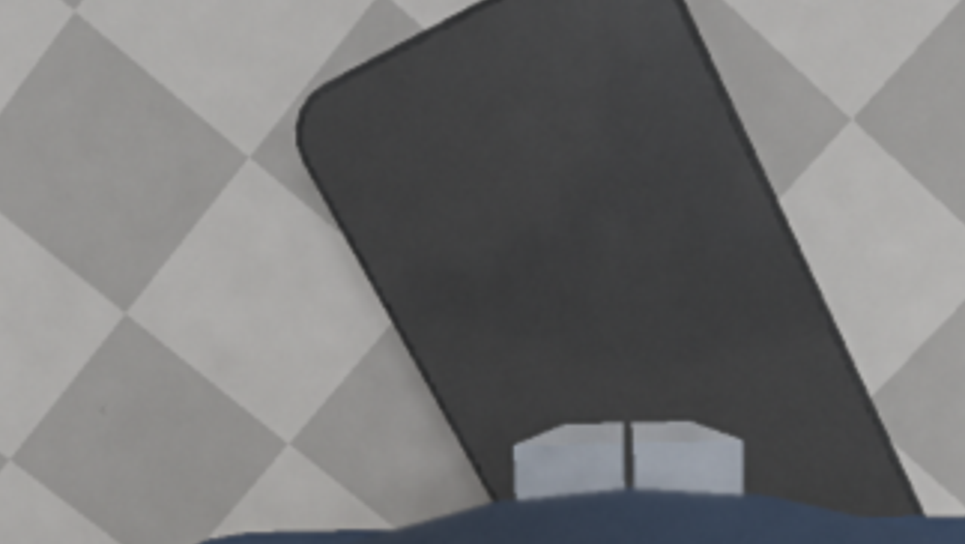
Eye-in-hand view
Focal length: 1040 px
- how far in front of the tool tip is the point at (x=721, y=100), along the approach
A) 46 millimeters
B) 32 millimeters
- A
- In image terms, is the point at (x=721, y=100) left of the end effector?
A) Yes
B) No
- B
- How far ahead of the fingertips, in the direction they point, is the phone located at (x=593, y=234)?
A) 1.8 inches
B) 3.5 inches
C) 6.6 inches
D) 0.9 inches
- A
